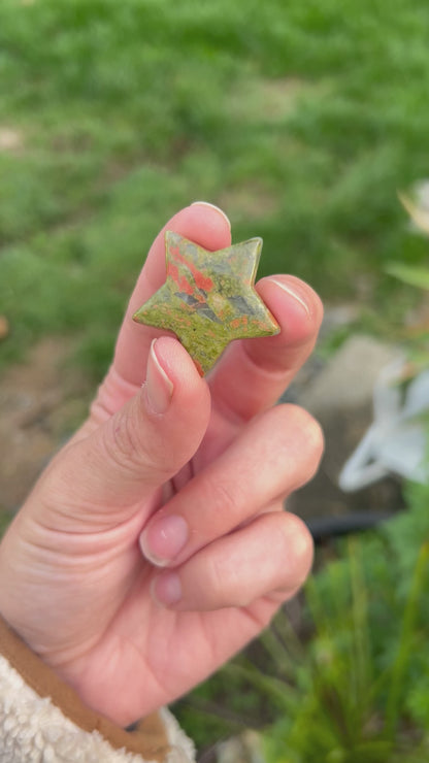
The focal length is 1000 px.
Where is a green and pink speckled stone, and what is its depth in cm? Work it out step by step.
Pixel: (208, 298)
Edge pixels: (165, 246), (258, 336)
Size in pixels = sqrt((258 - 165)**2 + (336 - 246)**2) = 129 px
Real size ~ 2.8 cm
Distance from the camera = focal length * real size / size in pixels = 1000 * 2.8 / 129 = 21.7 cm
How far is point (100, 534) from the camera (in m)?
0.235
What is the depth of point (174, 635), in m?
0.261
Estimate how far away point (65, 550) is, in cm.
23.2
